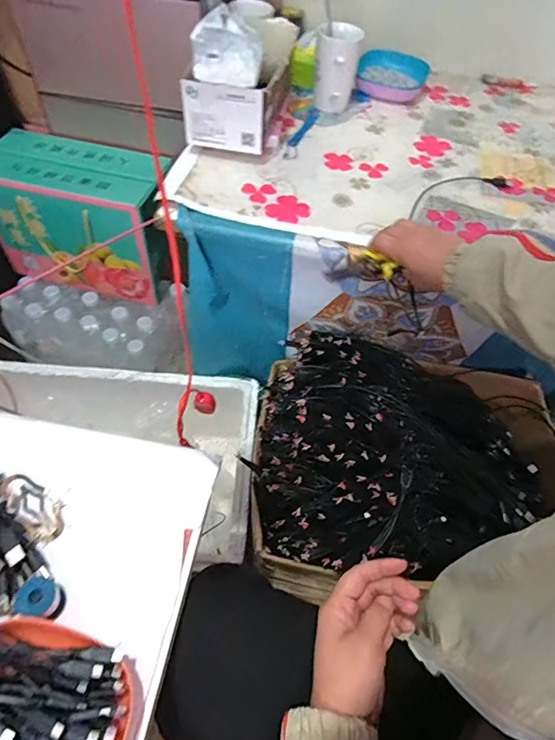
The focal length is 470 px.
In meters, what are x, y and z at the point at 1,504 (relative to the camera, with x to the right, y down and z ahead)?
(-0.246, 0.120, 0.418)

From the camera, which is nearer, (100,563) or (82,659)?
(82,659)

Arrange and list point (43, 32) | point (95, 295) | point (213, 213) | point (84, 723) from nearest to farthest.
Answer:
1. point (84, 723)
2. point (213, 213)
3. point (43, 32)
4. point (95, 295)

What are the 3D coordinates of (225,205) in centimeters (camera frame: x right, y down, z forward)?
(-7.5, -23.6, 67.5)

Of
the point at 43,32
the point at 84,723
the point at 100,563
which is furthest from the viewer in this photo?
the point at 43,32

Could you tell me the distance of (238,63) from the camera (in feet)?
2.046

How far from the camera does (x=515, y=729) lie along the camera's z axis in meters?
0.238

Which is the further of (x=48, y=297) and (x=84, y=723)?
(x=48, y=297)

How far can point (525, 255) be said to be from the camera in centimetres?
46.9

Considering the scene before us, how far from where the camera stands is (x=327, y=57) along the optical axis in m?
0.772

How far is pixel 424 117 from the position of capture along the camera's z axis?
0.841 m

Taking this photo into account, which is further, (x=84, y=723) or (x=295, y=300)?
(x=295, y=300)

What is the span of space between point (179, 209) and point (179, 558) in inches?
18.23

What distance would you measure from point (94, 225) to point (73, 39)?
0.285 metres

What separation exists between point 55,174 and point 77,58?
0.188 metres

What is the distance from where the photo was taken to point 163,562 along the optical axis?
41.2 cm

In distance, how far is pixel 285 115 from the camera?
810 millimetres

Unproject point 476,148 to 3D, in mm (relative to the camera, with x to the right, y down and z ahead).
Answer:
(338, -377, 796)

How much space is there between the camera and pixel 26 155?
0.842 m

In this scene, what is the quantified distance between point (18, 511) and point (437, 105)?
924 mm

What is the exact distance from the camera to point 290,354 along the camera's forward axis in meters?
0.847

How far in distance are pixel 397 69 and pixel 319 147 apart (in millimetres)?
290

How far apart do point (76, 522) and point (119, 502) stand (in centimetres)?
4.1
